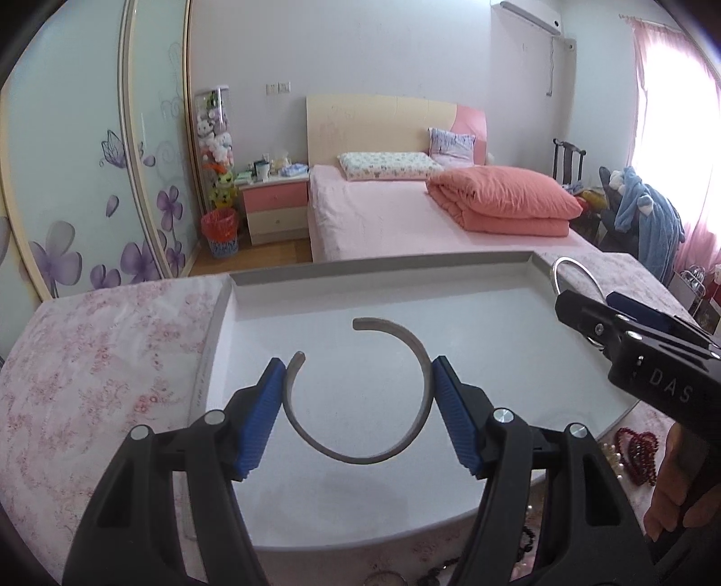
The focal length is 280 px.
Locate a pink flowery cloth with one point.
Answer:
[112, 342]

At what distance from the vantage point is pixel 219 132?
4.800ft

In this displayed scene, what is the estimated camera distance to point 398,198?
137.6cm

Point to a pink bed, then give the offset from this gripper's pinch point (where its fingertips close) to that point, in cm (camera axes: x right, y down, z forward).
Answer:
(383, 217), offset (10.4, -36.9, 104.3)

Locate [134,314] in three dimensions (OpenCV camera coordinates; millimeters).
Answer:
(-241, 23, 224)

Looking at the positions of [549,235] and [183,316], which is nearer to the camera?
[183,316]

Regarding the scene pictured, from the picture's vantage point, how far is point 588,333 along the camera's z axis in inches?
4.13

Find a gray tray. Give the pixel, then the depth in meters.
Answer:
(252, 288), 0.232 meters

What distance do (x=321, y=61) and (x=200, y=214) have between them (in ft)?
4.884

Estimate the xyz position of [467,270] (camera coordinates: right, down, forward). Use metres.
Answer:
(0.110, -0.024, 0.268)

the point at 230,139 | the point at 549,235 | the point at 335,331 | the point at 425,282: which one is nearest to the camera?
the point at 335,331

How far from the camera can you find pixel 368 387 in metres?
0.178

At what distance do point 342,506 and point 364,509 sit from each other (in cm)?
1.2

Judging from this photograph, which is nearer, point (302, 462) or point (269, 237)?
point (302, 462)

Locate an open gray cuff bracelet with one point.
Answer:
(383, 458)

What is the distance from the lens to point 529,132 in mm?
2027

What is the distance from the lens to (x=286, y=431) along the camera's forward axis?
0.150 meters

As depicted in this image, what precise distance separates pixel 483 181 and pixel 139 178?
1615 millimetres

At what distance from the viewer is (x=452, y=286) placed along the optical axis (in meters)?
0.264

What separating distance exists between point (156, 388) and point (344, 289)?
18.4 centimetres

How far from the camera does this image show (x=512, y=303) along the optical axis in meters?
0.248
